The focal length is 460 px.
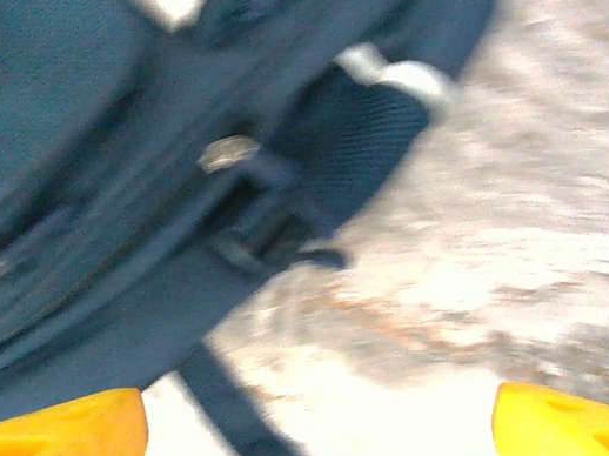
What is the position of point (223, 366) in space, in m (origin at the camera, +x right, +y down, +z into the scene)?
(-0.042, 0.072, 0.239)

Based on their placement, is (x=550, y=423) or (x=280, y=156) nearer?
(x=550, y=423)

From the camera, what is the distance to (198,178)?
181mm

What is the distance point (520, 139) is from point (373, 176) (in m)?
0.123

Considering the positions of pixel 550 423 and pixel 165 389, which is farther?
pixel 165 389

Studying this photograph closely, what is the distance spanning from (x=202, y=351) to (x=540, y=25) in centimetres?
28.5

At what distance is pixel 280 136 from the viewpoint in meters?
0.203

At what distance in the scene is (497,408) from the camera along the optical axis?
9.2cm

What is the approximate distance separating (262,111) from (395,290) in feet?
0.405

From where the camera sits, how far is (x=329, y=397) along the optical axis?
0.238 meters

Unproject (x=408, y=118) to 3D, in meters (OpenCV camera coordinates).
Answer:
(0.046, -0.049, 0.204)

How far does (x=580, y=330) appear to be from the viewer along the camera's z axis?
250mm

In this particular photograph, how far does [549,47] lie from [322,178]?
19.0 cm

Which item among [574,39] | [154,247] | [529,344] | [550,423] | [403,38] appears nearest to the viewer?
[550,423]

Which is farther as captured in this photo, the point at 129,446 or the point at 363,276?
the point at 363,276

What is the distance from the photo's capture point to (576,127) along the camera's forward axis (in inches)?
10.82

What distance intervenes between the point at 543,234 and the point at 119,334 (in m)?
0.229

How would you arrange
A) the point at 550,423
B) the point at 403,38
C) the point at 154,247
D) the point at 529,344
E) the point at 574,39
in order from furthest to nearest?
the point at 574,39 → the point at 529,344 → the point at 403,38 → the point at 154,247 → the point at 550,423

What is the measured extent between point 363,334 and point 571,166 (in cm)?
16.1

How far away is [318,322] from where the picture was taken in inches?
9.68

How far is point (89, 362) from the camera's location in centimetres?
17.7

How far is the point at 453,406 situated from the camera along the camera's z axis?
24.0 cm

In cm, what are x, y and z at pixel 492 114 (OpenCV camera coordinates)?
(11.3, -6.8, 27.4)
